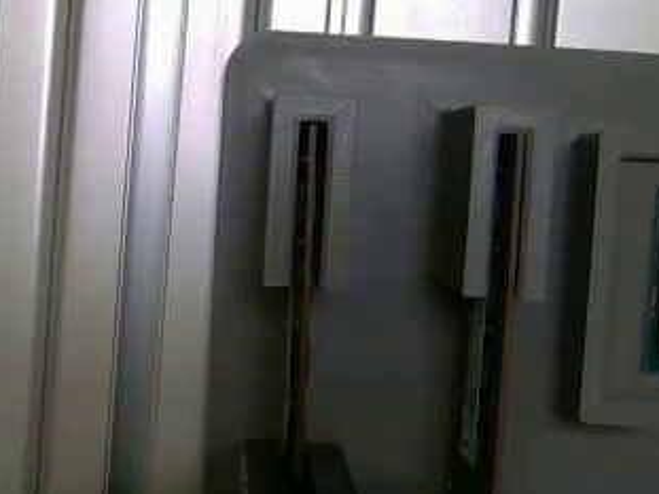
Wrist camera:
measured depth of the spot at 477,255 = 15.5 cm
the ram located at 301,329 distance from lens = 14.5 cm
measured depth of the spot at 615,77 = 17.7 cm
